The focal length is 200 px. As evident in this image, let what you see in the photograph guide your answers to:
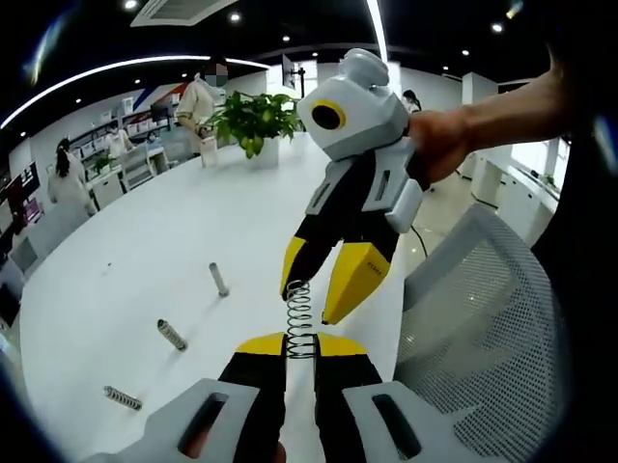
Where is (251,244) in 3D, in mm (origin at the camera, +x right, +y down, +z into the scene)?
(-100, 7, 378)

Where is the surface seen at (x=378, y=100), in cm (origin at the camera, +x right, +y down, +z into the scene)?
(5.0, -9.6, 10.8)

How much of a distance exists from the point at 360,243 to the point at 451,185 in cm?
417.2

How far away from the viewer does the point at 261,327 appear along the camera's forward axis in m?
0.24

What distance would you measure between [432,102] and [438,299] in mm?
5604

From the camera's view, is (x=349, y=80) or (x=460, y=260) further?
(x=460, y=260)

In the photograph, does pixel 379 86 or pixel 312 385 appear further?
pixel 312 385

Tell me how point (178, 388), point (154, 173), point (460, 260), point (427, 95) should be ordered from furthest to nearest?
1. point (427, 95)
2. point (154, 173)
3. point (460, 260)
4. point (178, 388)

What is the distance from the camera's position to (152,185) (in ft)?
2.52

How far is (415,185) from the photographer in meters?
0.11

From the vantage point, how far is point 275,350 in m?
0.08

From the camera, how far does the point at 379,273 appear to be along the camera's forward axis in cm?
11.8

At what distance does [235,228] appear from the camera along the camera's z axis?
0.43 m

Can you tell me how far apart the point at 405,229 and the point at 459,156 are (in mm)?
123

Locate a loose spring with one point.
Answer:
[300, 316]

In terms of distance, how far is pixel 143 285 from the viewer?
0.28m

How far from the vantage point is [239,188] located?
0.61 m

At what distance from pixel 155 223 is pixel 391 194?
0.59m
